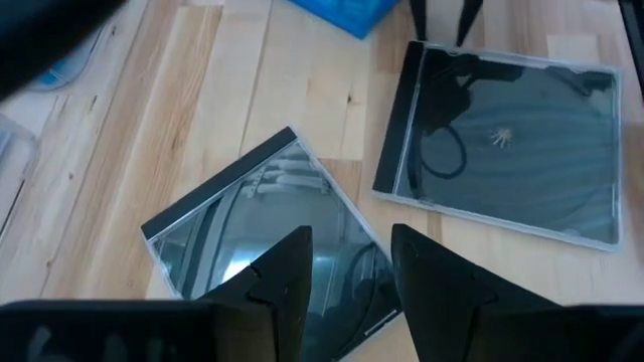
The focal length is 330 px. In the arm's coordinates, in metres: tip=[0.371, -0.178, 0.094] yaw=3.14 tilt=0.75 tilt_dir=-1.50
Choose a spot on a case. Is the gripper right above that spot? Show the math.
Case: at (501, 155)
Spot straight below the gripper: (353, 279)
Gap right in the picture ≈ 0.104 m
Gap up in the picture ≈ 0.081 m
Picture right, in the arm's axes = (cos(yaw), sin(yaw)) = (cos(3.14), sin(3.14)) = (-1.000, 0.002)
Picture up, in the arm's axes = (-sin(yaw), cos(yaw)) = (-0.002, -1.000)
Move = gap right · picture right + gap up · picture up = 0.104 · (-1.000, 0.002) + 0.081 · (-0.002, -1.000) = (-0.104, -0.081) m
Target = tip + move = (0.371, -0.178) + (-0.104, -0.081) = (0.267, -0.259) m
Distance to move = √((-0.104)² + (-0.081)²) = 0.132 m
Lined up (within 0.02 m)? 0.132 ≥ 0.02, so no
